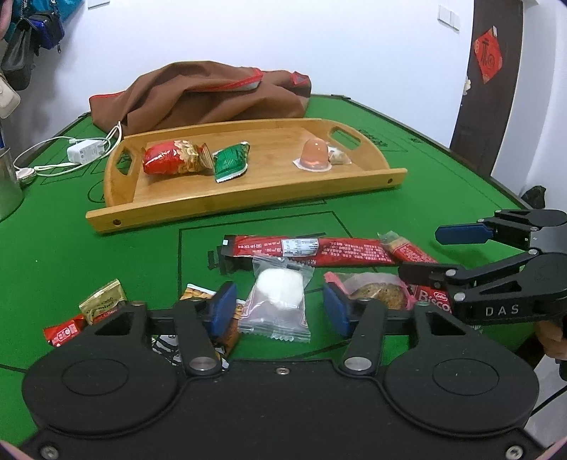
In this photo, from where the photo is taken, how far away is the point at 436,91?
41.20 inches

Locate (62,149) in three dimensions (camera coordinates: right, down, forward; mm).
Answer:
(-501, -169, 428)

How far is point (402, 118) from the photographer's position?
1091 millimetres

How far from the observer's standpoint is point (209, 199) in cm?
24.4

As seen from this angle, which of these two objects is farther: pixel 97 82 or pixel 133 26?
pixel 97 82

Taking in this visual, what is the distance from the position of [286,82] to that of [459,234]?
0.552 metres

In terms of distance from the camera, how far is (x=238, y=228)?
24.7 centimetres

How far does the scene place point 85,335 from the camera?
6.0cm

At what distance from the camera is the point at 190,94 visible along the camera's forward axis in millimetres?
405

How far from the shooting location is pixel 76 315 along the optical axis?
14.7 cm

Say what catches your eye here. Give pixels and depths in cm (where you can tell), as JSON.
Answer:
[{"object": "white sweet", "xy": [280, 299], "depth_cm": 15.5}, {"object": "brown cloth", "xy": [212, 95], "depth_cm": 42.4}, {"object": "green counter", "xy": [88, 254], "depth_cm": 19.9}, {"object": "small red sachet", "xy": [62, 331]}, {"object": "gold sachet", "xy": [102, 304], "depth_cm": 15.4}]

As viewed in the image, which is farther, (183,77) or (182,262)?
(183,77)

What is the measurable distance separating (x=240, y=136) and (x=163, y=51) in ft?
1.950

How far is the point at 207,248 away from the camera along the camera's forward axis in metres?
0.222

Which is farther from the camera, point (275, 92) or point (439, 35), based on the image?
point (439, 35)

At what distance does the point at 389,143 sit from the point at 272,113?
0.829ft

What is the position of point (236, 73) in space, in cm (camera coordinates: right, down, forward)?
(-9.0, -29.7, 45.9)

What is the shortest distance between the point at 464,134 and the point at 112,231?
1912 mm
